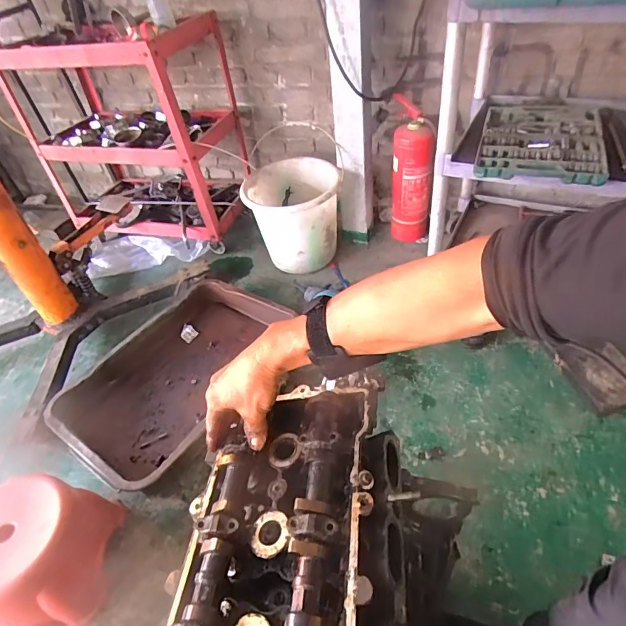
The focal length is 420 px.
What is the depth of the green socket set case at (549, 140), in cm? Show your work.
Endpoints: (477, 148), (607, 157)
Real size ≈ 33.7 cm
Apparent size = √((607 - 477)² + (157 - 148)²) = 130 px
Distance = focal length · real size / apparent size = 420 · 33.7 / 130 = 108.9 cm
